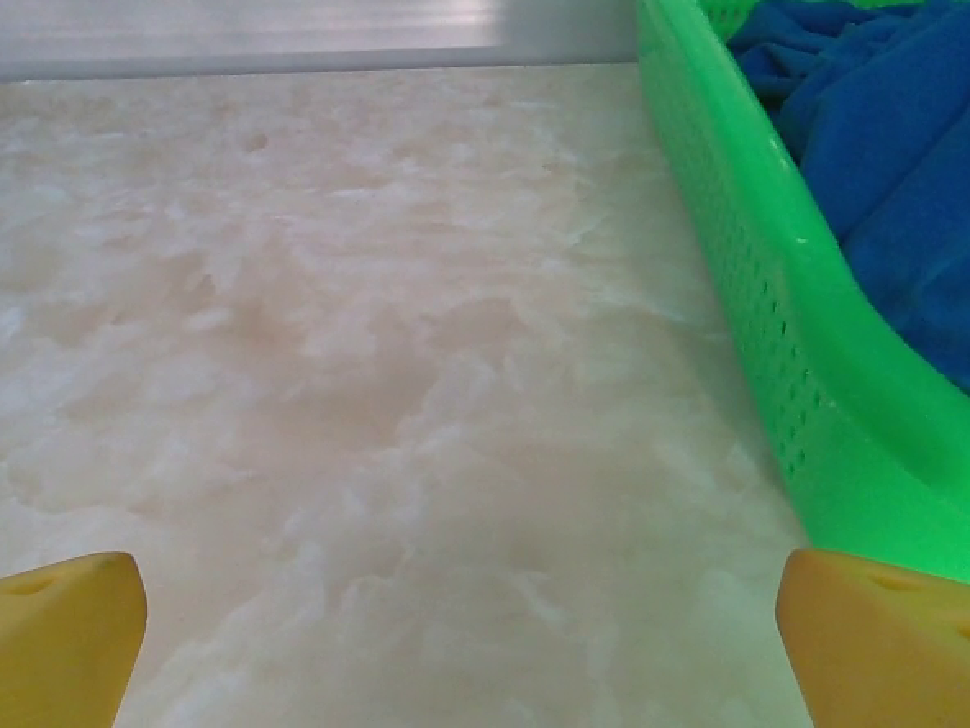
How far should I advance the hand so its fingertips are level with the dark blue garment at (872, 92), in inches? Approximately 5.8 in.
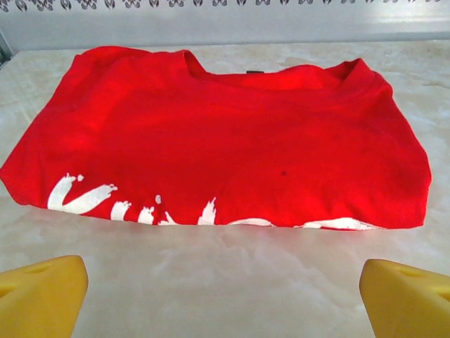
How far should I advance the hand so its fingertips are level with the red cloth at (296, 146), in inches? Approximately 3.7 in.
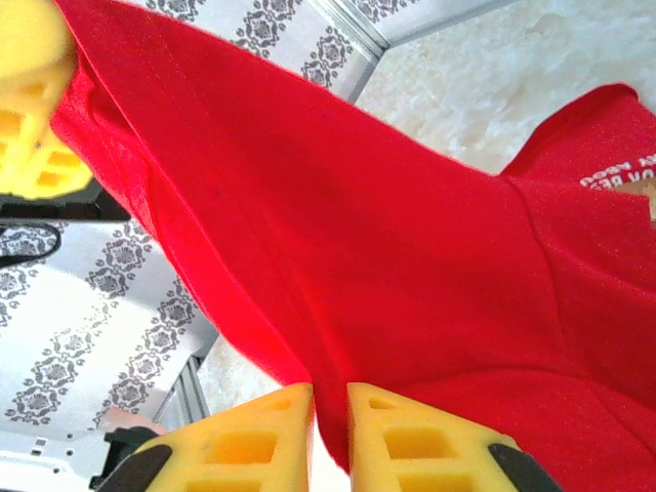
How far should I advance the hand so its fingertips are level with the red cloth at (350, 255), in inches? Approximately 1.7 in.
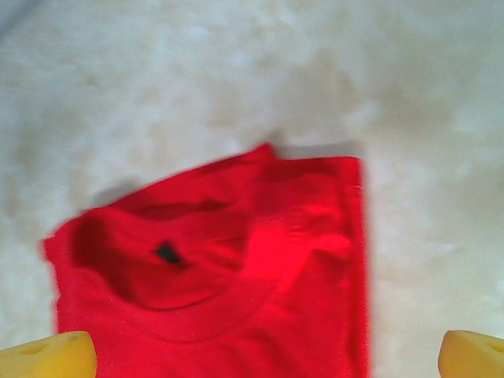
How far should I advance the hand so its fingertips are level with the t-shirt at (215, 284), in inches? Approximately 3.5 in.
